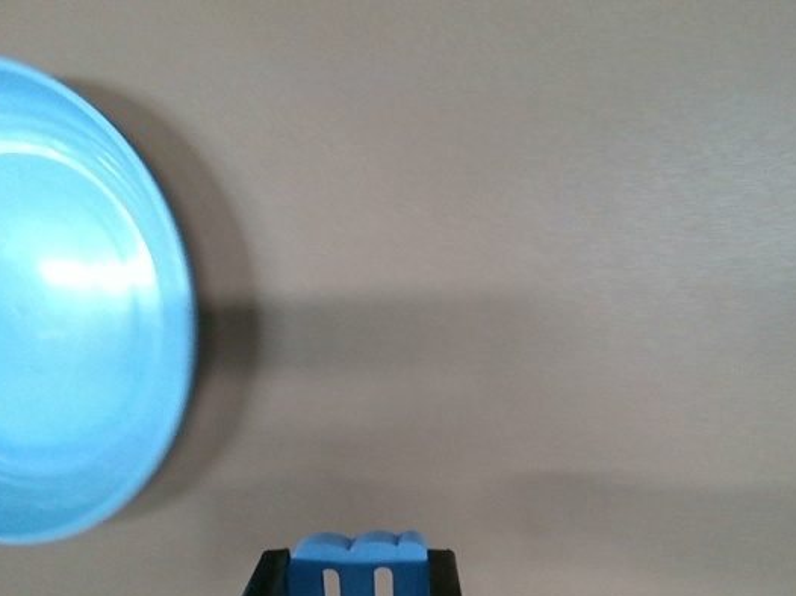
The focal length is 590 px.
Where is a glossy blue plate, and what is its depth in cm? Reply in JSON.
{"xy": [52, 301], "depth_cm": 24.5}
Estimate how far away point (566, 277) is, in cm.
21.0
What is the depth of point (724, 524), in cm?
21.2
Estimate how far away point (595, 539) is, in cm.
22.1
